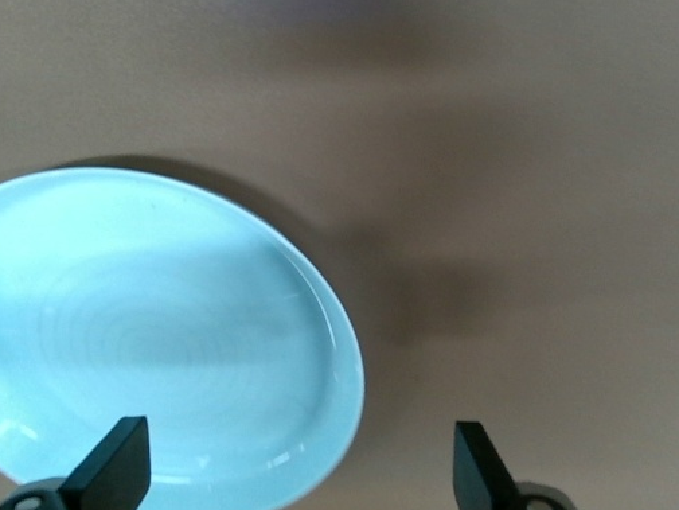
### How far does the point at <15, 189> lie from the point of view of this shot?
That's 18.2 cm.

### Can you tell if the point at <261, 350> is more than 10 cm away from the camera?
yes

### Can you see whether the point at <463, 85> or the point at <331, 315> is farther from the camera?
I'd go with the point at <331, 315>.

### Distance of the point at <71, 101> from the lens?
17.6 cm from the camera.

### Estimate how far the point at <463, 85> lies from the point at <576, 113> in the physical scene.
Around 4.0 cm.

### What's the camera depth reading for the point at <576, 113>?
Around 17.3 cm.

